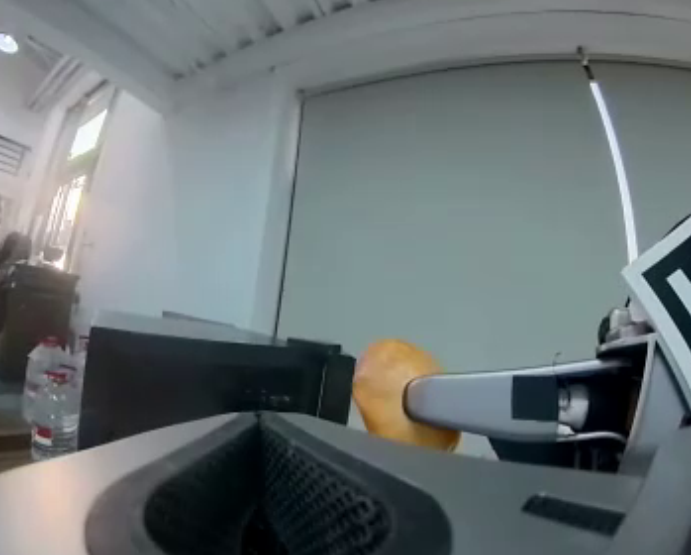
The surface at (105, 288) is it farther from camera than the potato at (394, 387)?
Yep
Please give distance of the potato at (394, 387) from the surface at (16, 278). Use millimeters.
Around 2531 mm
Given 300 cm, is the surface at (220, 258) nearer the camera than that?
Yep
